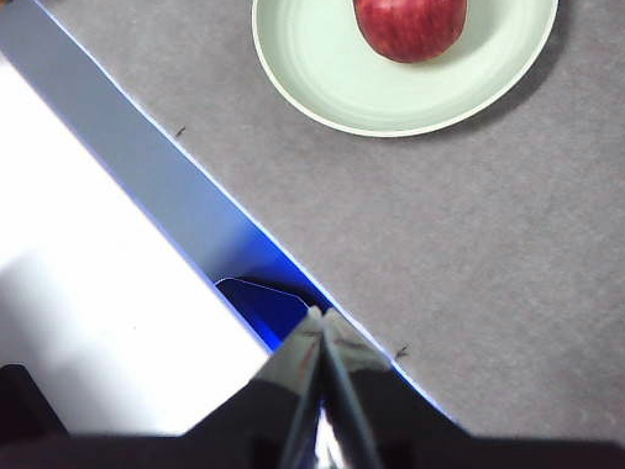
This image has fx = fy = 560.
> The green plate at [327, 61] is how far from the camera? Measure in centimetres.
39.0 centimeters or so.
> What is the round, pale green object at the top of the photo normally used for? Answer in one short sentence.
It is normally used for holding or serving food.
> depth from camera for the surface at [560, 353]
Measure in centimetres.
It's about 31.1 centimeters away.
> Less than 28 centimeters between the lens and the surface at [351, 35]? Write 1 for yes and 0 for no.
0
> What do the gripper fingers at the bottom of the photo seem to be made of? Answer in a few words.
Metal or hard plastic
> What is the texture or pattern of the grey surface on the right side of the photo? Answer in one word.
Mottled
